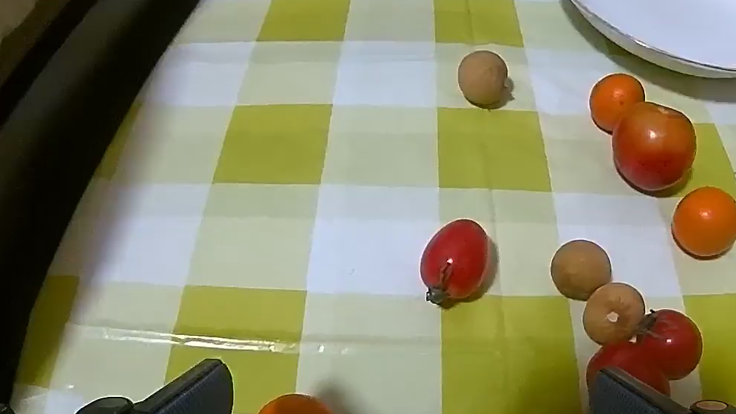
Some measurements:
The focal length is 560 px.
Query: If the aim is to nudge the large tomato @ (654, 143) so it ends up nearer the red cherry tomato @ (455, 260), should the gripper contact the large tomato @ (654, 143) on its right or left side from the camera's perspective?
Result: Right.
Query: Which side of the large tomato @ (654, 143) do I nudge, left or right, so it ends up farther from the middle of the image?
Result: Left.
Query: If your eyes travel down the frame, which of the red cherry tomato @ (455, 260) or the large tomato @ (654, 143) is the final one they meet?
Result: The red cherry tomato.
